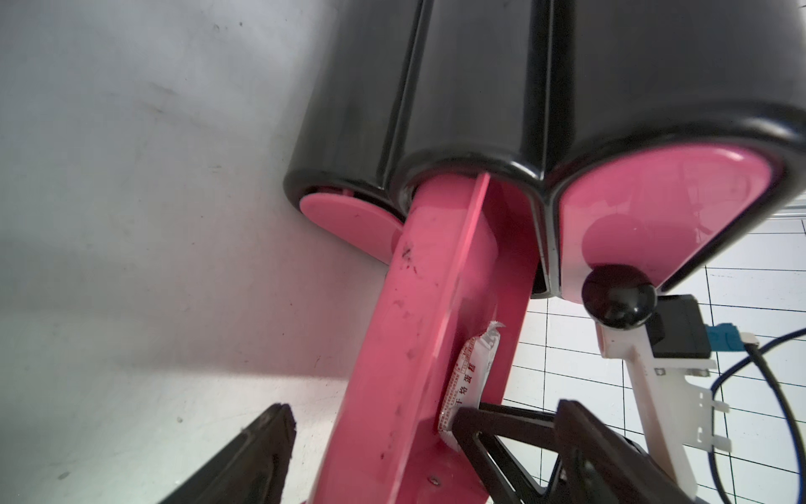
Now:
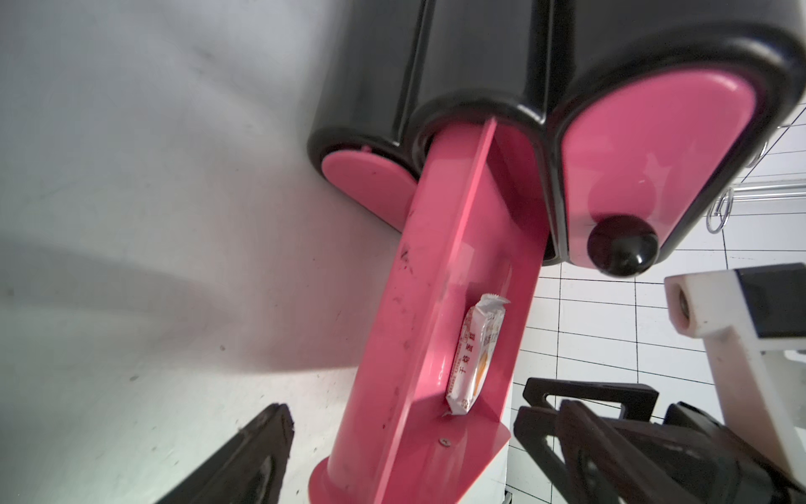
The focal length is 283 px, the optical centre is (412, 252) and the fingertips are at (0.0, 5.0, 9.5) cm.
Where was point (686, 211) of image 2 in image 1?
[687, 262]
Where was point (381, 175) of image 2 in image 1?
[365, 218]
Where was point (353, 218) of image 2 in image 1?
[334, 255]
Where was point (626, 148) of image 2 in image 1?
[627, 208]
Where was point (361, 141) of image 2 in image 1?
[342, 185]
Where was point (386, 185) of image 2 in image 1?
[370, 226]
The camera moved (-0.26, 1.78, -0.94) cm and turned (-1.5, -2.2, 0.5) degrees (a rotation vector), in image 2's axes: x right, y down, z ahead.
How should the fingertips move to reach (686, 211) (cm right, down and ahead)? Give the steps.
Same point in image 1: (687, 262)
Lens distortion: small
With the camera's turn undone = (687, 262) rotated by (1.5, 2.2, -0.5) degrees = (709, 252)
Parallax in y = 252 − 211 = 41 px
Pixels from centre = 252 − 252 = 0 px
Depth = (focal length × move down − pixels from centre × move ahead) ÷ parallax = (283 × 1.78 − 0 × (-0.94)) ÷ 41 = (503.74 − 0) ÷ 41 = 503.74 ÷ 41 = 12.3 cm
Right of the camera = (x − centre x) × depth ÷ focal length = (686 − 412) × 12.3 ÷ 283 = 11.9 cm
Down from the camera = (y − centre y) × depth ÷ focal length = (211 − 252) × 12.3 ÷ 283 = -1.8 cm
From the fingertips = (right, down, depth) − fingertips = (11.9, -1.8, 12.3) − (0.0, 5.0, 9.5) = (11.9, -6.8, 2.8) cm
If I closed now, would that point be between the fingertips? no
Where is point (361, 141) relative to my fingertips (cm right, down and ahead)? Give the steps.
Same point in image 1: (342, 185)
Lens distortion: small
With the camera's turn undone = (342, 185) rotated by (1.5, 2.2, -0.5) degrees = (352, 178)
Parallax in y = 178 − 141 = 37 px
Pixels from centre = 178 − 252 = -74 px
Depth = (focal length × move down − pixels from centre × move ahead) ÷ parallax = (283 × 1.78 − (-74) × (-0.94)) ÷ 37 = (503.74 − 69.56) ÷ 37 = 434.18 ÷ 37 = 11.7 cm
Right of the camera ≈ -2.1 cm
Down from the camera ≈ -4.3 cm
From the fingertips = (right, down, depth) − fingertips = (-2.1, -4.3, 11.7) − (0.0, 5.0, 9.5) = (-2.1, -9.3, 2.2) cm
If I closed now, would that point be between the fingertips? no
